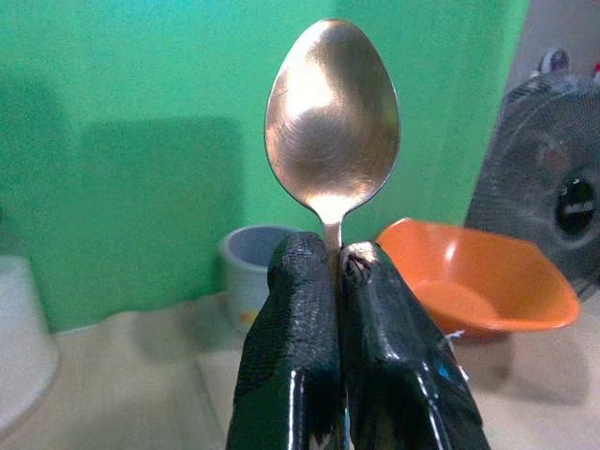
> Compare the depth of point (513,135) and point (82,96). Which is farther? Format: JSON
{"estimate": "point (513,135)"}
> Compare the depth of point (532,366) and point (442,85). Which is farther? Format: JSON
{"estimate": "point (442,85)"}
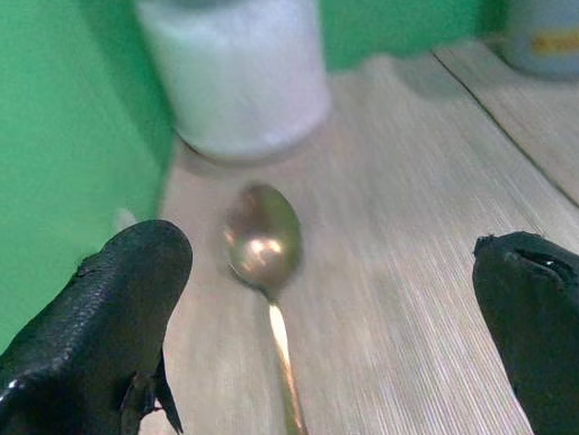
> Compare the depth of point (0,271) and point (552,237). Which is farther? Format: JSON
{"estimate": "point (552,237)"}
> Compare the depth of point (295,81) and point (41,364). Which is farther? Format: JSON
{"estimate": "point (295,81)"}
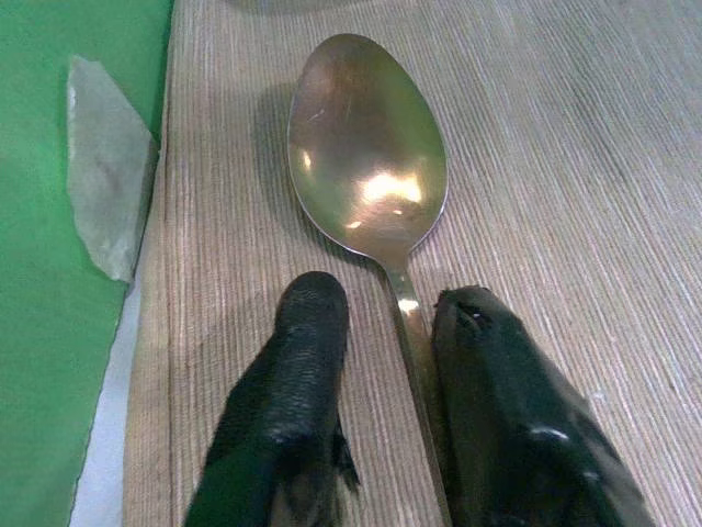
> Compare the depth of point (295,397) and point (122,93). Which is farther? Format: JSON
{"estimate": "point (122,93)"}
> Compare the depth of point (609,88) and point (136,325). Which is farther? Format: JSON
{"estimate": "point (609,88)"}
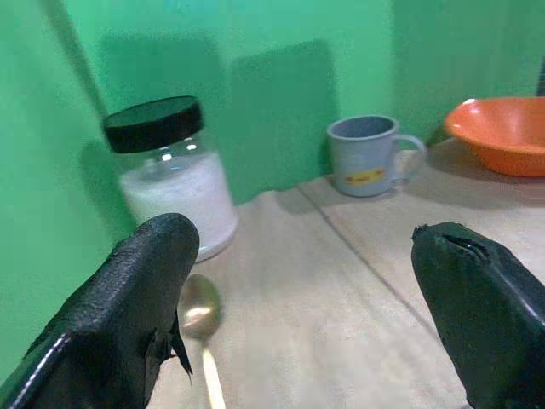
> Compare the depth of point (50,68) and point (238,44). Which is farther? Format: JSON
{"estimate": "point (238,44)"}
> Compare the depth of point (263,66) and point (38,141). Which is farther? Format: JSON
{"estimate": "point (263,66)"}
